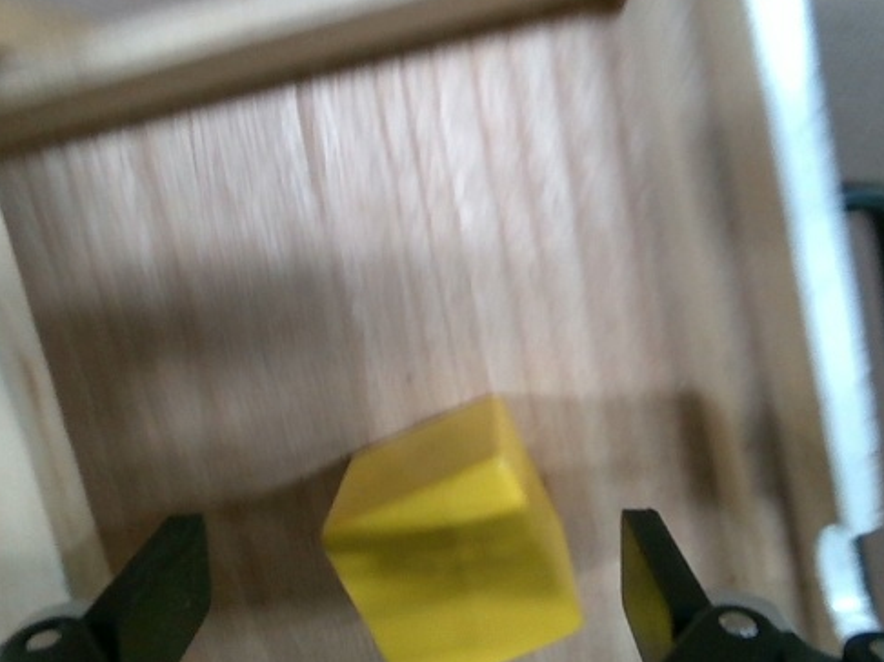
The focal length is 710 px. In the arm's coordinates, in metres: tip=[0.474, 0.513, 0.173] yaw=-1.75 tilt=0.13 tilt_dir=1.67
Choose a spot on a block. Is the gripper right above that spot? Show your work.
Block: pixel (442, 531)
Spot straight below the gripper: (415, 521)
Gap right in the picture ≈ 0.007 m
Gap up in the picture ≈ -0.003 m
Picture right, in the arm's axes = (cos(yaw), sin(yaw)) = (cos(-1.75), sin(-1.75)) = (-0.178, -0.984)
Picture up, in the arm's axes = (-sin(yaw), cos(yaw)) = (0.984, -0.178)
Move = gap right * picture right + gap up * picture up = 0.007 * (-0.178, -0.984) + (-0.003) * (0.984, -0.178) = (-0.004, -0.006) m
Target = tip + move = (0.474, 0.513) + (-0.004, -0.006) = (0.470, 0.507) m
Distance to move = sqrt((-0.004)^2 + (-0.006)^2) = 0.007 m
Lined up (within 0.02 m)? 0.007 < 0.02, so yes
